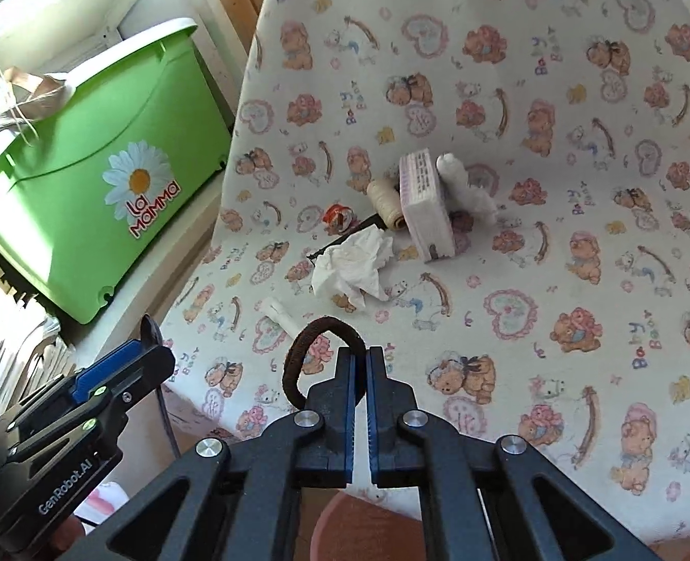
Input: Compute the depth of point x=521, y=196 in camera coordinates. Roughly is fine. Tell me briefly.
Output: I'd say 0.22 m.
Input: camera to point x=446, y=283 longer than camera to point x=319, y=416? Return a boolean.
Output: True
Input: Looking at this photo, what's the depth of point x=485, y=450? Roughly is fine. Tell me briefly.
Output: 0.07 m or so.
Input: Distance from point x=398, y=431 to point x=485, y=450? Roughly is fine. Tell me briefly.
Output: Roughly 0.02 m in a straight line.
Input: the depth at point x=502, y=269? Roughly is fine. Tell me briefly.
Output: It's about 0.19 m away.
